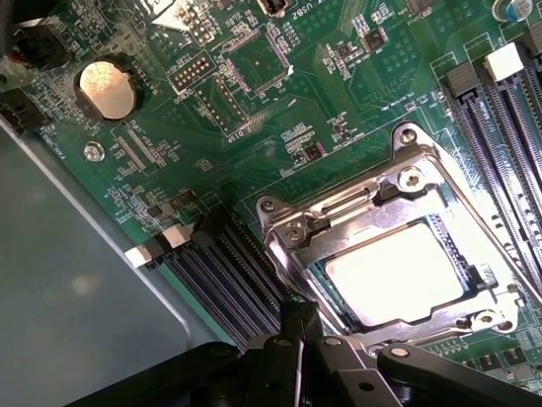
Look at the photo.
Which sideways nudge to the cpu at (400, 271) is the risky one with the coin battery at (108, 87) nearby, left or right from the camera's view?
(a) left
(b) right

(a) left

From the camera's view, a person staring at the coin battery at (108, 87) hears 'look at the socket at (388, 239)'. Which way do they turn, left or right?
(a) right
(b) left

(a) right

